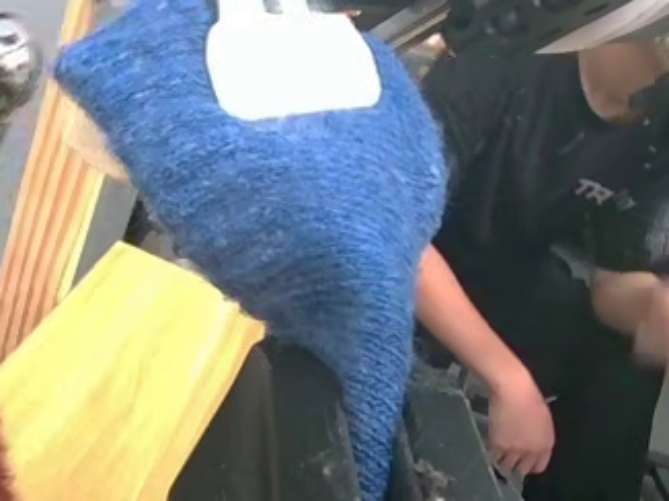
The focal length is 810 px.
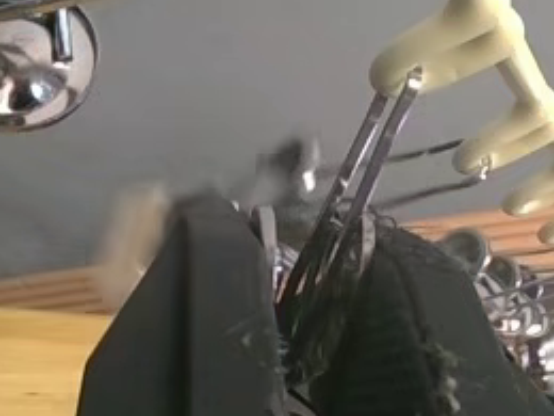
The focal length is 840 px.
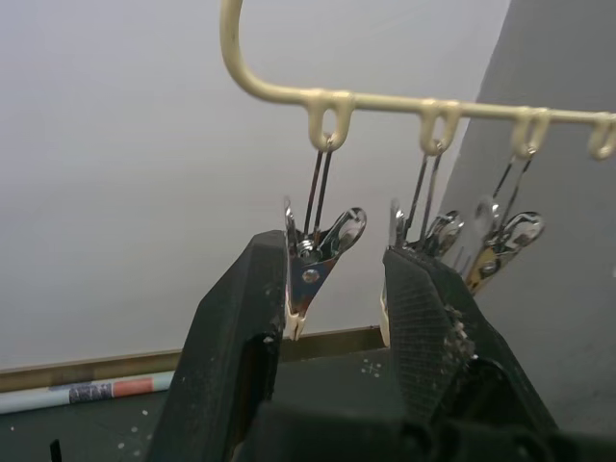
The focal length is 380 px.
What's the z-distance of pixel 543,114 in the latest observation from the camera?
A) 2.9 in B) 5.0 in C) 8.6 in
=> C) 8.6 in
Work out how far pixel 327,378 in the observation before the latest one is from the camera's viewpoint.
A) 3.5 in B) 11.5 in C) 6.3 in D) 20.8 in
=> A) 3.5 in
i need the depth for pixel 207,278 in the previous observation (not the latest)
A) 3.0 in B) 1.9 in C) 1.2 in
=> A) 3.0 in
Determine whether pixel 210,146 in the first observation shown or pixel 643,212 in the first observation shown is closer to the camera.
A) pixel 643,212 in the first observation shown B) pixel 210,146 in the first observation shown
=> B) pixel 210,146 in the first observation shown
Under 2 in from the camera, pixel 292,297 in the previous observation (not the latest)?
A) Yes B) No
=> B) No
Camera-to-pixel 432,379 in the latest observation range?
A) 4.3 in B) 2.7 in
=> B) 2.7 in
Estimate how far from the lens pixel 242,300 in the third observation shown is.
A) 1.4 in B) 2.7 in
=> B) 2.7 in
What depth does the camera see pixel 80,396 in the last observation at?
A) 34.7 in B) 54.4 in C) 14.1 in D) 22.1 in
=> A) 34.7 in
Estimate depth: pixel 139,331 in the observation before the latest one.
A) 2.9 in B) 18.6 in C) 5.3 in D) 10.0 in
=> A) 2.9 in
